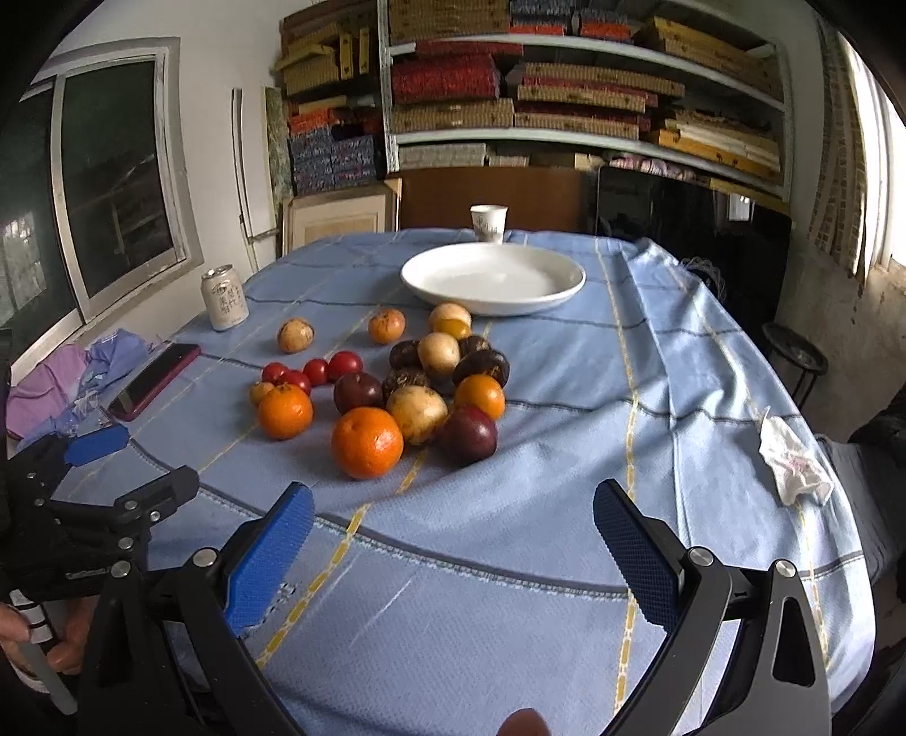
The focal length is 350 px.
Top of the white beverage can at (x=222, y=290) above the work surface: 2.3 inches.
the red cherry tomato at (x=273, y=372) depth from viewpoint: 12.0 inches.
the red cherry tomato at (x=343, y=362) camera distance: 12.5 inches.
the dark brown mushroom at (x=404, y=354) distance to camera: 12.9 inches.
